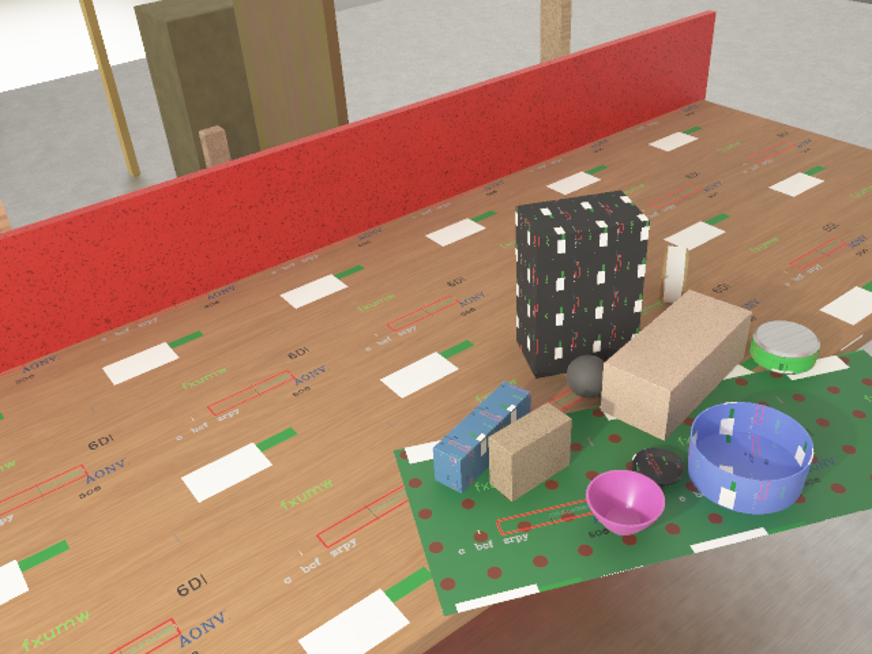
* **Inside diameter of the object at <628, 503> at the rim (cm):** 7.8
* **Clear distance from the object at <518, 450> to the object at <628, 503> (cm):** 6.2
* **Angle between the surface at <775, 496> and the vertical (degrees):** 3
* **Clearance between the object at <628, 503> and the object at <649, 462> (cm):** 3.3
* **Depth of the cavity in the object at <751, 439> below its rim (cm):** 4.4
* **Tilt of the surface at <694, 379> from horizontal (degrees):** 89
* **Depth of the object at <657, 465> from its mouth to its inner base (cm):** 0.9
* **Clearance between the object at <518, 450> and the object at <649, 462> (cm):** 7.2
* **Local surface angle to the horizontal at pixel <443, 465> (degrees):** 90
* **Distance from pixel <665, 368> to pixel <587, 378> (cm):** 10.0
